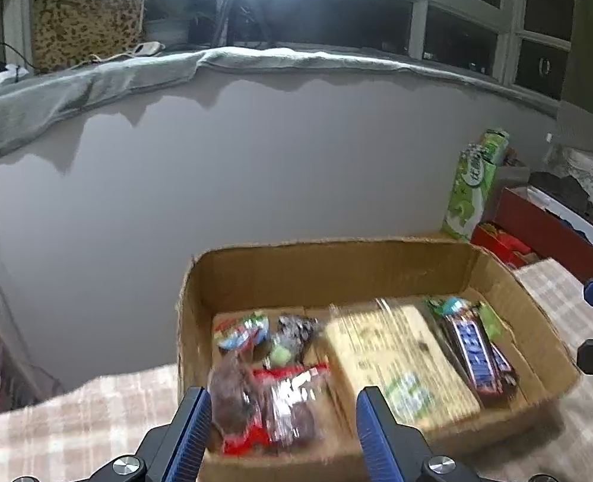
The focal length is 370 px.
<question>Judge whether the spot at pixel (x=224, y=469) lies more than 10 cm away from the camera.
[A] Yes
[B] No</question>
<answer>[A]</answer>
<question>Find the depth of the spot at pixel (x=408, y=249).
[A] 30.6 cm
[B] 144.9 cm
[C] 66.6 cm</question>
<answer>[A]</answer>
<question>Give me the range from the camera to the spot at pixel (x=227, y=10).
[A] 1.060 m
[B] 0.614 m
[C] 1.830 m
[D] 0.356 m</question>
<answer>[B]</answer>
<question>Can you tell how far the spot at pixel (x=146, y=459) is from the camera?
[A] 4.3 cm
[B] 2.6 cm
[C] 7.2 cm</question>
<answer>[C]</answer>
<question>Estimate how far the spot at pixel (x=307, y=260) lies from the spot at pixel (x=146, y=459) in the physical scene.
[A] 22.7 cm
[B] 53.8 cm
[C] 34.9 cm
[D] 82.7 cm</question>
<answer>[A]</answer>
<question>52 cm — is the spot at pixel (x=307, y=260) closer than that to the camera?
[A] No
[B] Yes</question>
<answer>[B]</answer>
